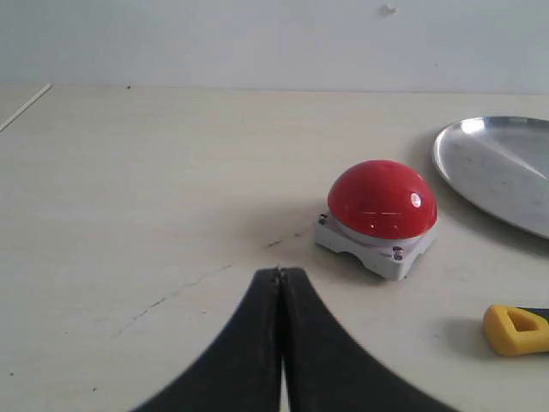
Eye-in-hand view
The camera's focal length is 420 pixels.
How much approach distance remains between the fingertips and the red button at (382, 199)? 19.3cm
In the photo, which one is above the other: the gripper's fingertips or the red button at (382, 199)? the red button at (382, 199)
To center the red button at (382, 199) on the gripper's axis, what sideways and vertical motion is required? 8.0cm right; 4.8cm down
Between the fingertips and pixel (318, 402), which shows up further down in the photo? pixel (318, 402)
